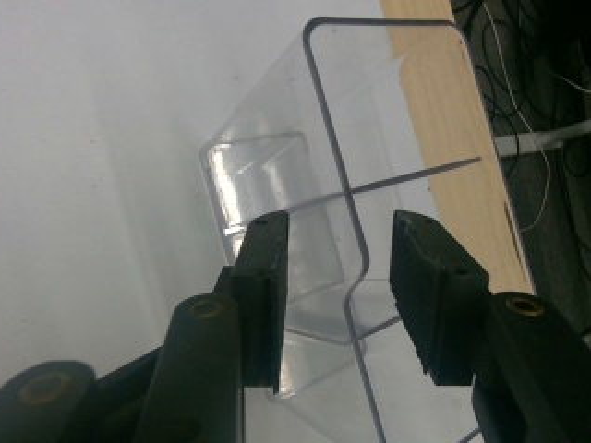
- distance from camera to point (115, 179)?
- Close to 16.7 cm.
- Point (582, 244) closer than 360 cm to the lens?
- yes
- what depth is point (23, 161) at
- The camera is 15.3 cm from point (23, 161).
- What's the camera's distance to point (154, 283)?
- 16.9 cm, roughly.
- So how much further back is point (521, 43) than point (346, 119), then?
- About 121.0 cm further away.
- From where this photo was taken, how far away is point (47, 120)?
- Looks like 15.8 cm.
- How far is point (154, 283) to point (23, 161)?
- Around 6.8 cm.
